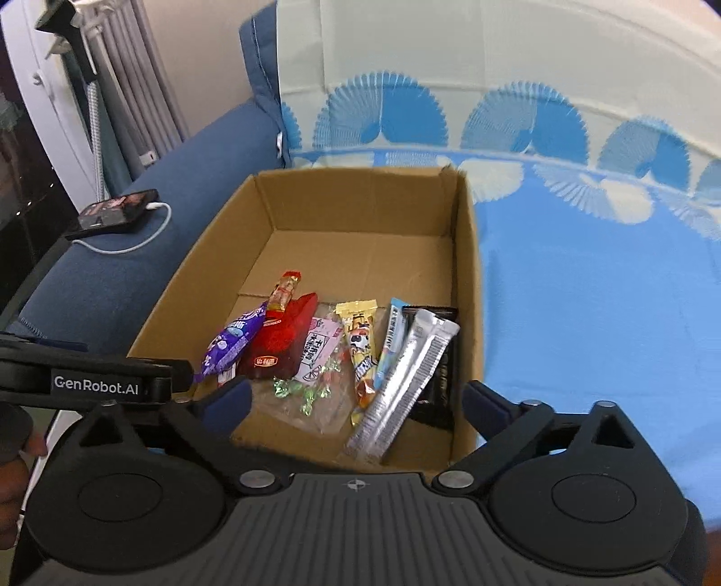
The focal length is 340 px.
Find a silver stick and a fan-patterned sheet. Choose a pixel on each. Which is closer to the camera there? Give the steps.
Silver stick: at (406, 382), depth: about 27.1 cm
Fan-patterned sheet: at (585, 292), depth: about 37.3 cm
Depths: 27.1 < 37.3
Closer: silver stick
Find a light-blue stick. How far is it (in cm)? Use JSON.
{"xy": [391, 343], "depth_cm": 31.6}
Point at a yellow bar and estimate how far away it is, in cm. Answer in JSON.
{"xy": [360, 346], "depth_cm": 30.2}
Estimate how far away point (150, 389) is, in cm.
12.5
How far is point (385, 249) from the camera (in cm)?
44.1
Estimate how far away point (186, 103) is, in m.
0.851
